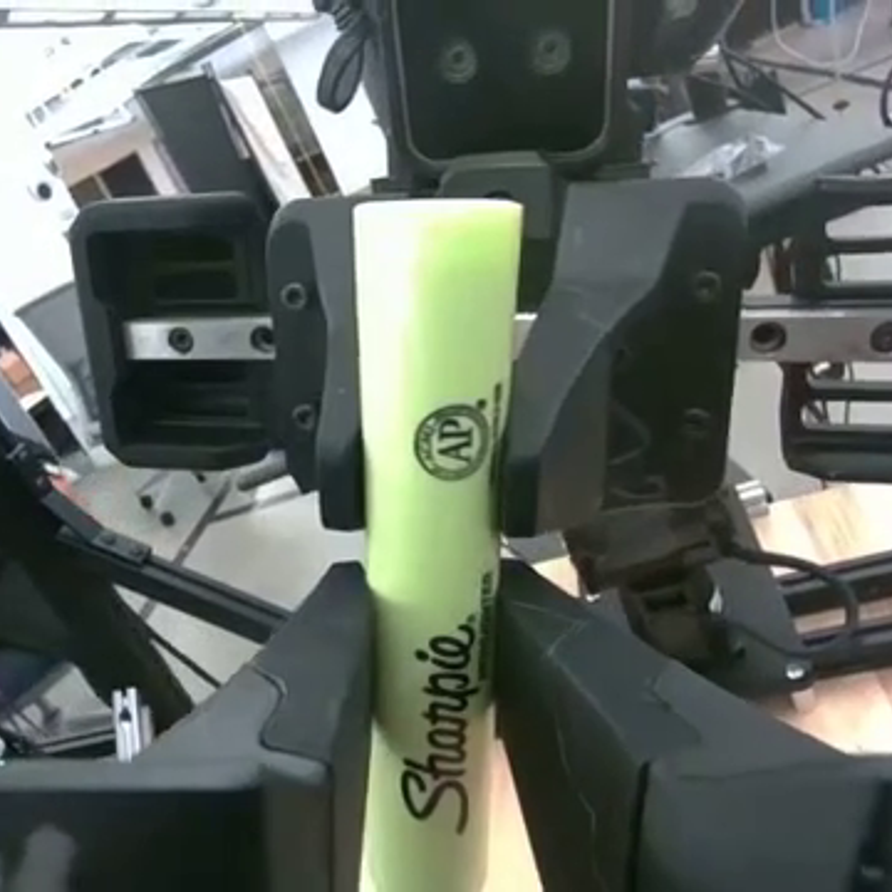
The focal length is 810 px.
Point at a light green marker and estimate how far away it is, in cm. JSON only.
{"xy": [434, 246], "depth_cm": 8.1}
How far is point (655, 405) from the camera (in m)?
0.147
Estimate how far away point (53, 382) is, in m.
3.490
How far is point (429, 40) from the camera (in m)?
0.166
